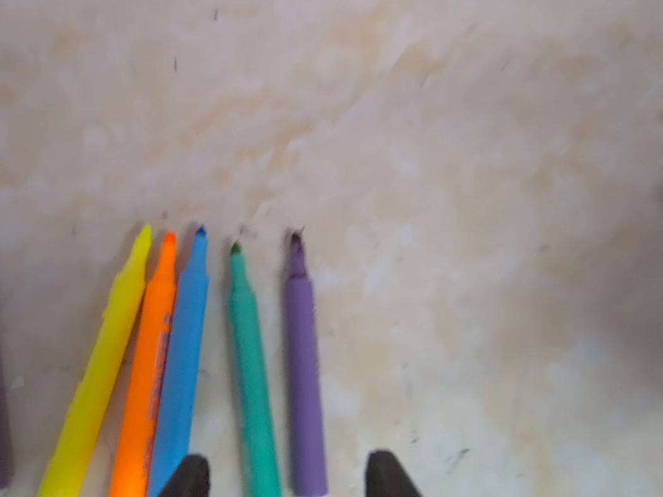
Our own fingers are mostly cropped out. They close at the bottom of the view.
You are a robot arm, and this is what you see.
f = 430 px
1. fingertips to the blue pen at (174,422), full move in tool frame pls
Left by 4.8 centimeters, down by 6.5 centimeters, forward by 7.0 centimeters.
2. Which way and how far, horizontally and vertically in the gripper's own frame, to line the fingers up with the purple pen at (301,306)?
Right by 0.8 centimeters, down by 3.9 centimeters.
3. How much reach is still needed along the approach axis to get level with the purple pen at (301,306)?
11.4 centimeters.
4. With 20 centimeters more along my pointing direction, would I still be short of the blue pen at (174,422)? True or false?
False.
